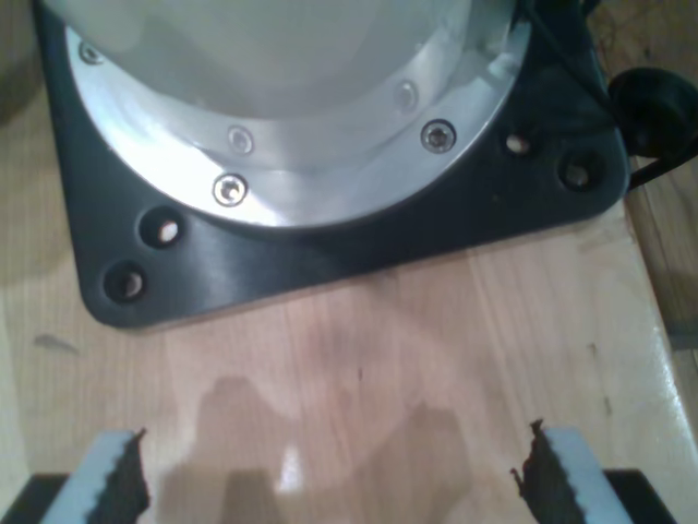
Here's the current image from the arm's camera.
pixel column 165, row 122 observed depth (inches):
6.6
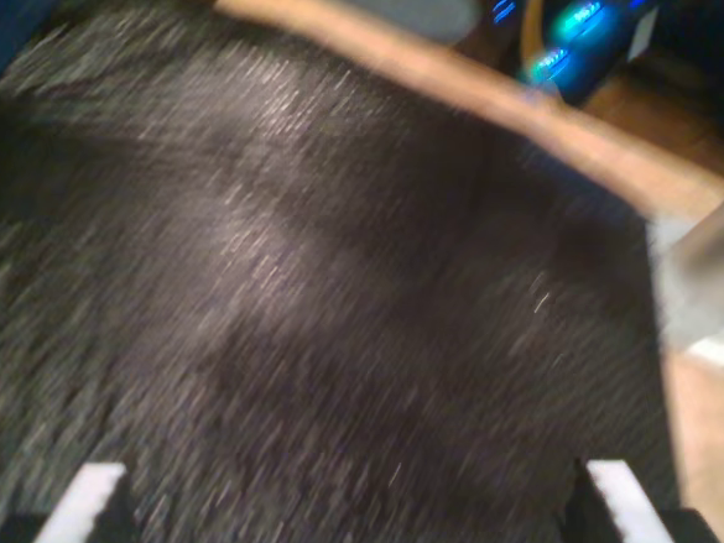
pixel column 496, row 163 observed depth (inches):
24.0
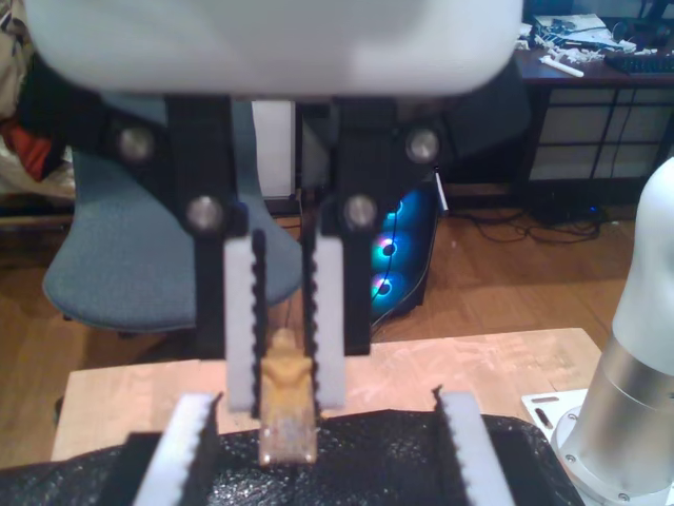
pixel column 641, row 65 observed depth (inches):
68.9
